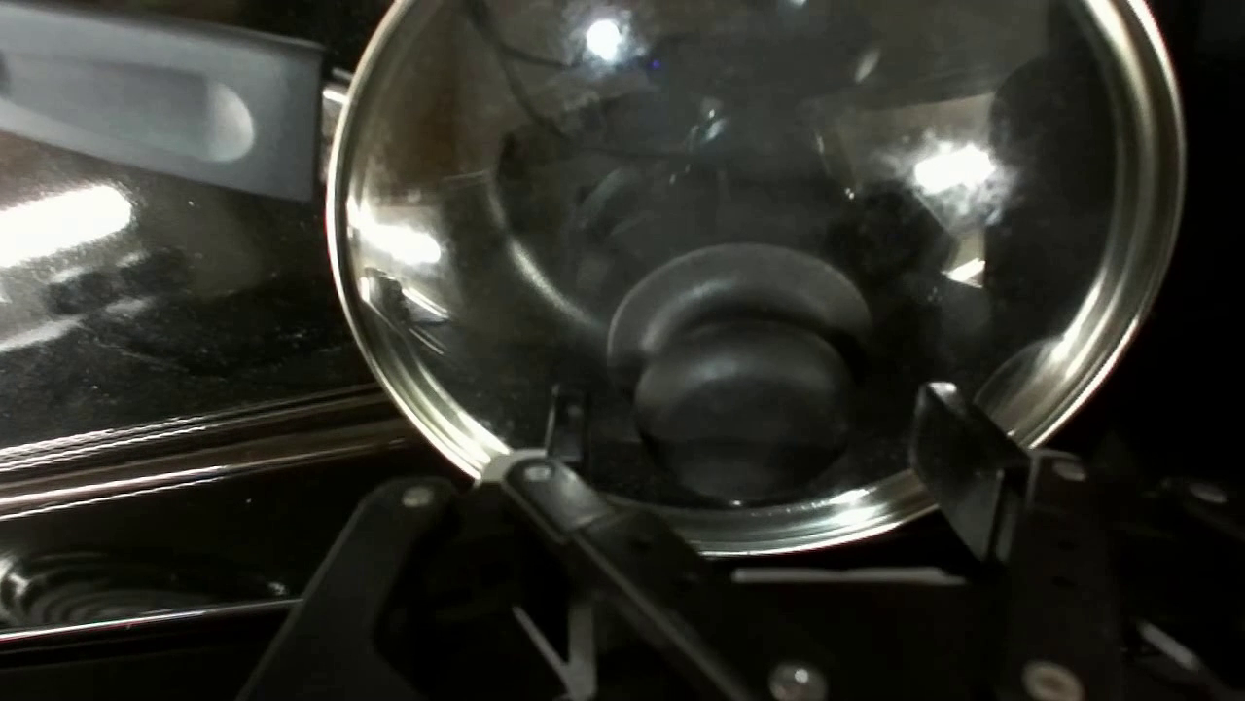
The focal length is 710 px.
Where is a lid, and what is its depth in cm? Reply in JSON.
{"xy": [732, 212], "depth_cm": 18.3}
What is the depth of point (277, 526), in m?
0.378
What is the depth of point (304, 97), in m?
0.162
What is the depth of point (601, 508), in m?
0.106
